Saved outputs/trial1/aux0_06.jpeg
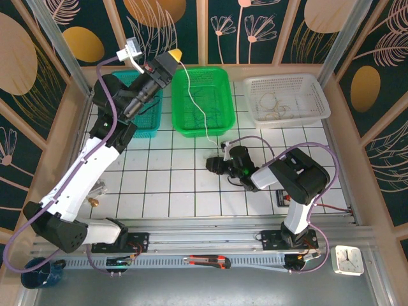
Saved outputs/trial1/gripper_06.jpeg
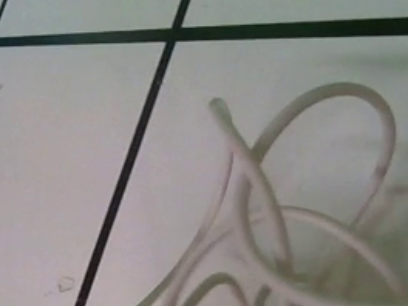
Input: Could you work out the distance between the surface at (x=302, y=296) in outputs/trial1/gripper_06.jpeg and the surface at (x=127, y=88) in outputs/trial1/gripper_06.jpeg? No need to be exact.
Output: 8 centimeters.
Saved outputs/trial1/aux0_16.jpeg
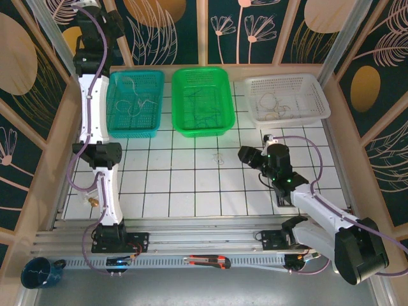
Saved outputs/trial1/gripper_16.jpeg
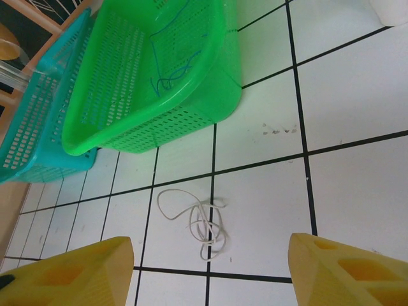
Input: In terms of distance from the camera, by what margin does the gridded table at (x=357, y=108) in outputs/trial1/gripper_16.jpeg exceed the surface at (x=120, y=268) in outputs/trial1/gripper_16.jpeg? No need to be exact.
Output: 12 centimeters.
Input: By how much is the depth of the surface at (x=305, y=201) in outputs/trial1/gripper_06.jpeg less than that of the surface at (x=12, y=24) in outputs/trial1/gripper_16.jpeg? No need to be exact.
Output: 47 centimeters.
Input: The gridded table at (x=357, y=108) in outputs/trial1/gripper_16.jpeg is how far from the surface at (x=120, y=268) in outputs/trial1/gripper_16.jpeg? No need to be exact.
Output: 21 centimeters.
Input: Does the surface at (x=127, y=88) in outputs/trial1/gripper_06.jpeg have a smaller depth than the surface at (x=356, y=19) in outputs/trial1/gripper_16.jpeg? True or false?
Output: True.
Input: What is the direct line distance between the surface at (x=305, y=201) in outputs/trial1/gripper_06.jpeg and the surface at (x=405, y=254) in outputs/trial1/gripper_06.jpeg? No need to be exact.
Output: 2 centimeters.
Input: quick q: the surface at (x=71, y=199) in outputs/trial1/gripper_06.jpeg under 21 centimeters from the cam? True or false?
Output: True.
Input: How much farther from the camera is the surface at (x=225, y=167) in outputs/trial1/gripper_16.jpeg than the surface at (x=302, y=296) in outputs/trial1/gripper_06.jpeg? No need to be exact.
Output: 16 centimeters.
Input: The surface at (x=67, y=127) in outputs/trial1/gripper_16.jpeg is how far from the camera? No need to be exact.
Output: 34 centimeters.
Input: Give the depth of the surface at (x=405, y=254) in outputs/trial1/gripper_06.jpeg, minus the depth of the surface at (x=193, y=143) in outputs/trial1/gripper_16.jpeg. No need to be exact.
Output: -21 centimeters.
